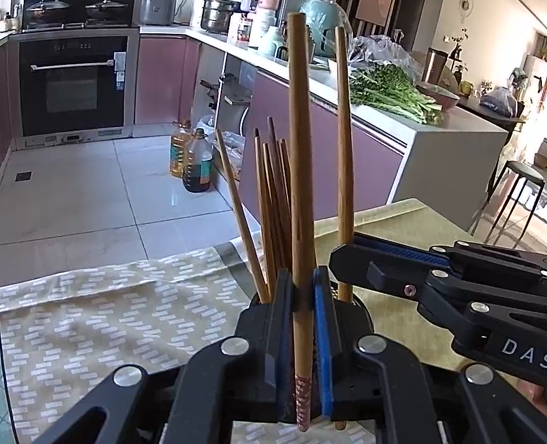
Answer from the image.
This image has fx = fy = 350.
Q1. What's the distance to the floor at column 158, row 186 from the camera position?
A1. 186 cm

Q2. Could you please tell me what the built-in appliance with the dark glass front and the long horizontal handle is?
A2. It is an oven.

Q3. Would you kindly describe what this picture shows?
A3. A black gripper holds a wooden chopstick upright in front of a dark holder with more chopsticks on a cloth-covered table, with a kitchen with purple cabinets, an oven and a tiled floor behind.

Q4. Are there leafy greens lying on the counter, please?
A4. Yes, there are.

